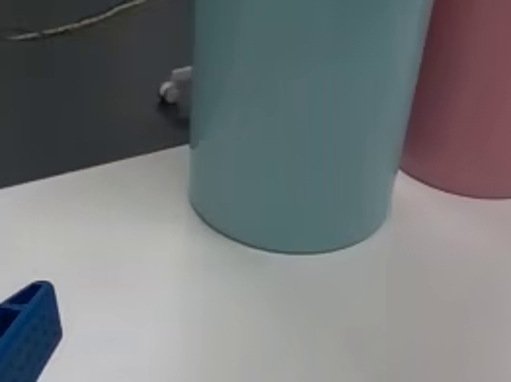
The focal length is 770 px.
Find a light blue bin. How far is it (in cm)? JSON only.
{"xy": [311, 24], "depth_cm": 43.3}
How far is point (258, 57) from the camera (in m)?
0.448
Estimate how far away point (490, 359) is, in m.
0.448
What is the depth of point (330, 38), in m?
0.438
